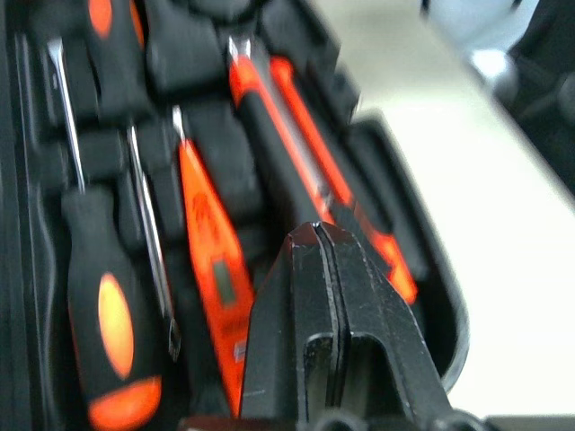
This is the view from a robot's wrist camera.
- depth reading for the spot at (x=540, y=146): 15.4 cm.
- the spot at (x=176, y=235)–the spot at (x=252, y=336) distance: 6.6 cm.
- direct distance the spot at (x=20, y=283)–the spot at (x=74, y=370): 3.1 cm.
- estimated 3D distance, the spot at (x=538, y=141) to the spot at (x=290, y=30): 11.9 cm.
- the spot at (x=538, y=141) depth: 15.5 cm.
